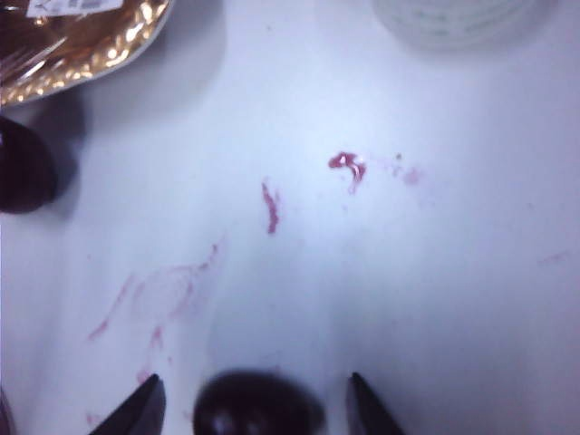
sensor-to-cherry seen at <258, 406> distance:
9.4 cm
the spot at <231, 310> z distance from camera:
11.7 cm
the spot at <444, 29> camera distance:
10.9 cm
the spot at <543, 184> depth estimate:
9.9 cm
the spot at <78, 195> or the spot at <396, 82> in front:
The spot at <396, 82>
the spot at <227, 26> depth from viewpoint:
12.7 cm
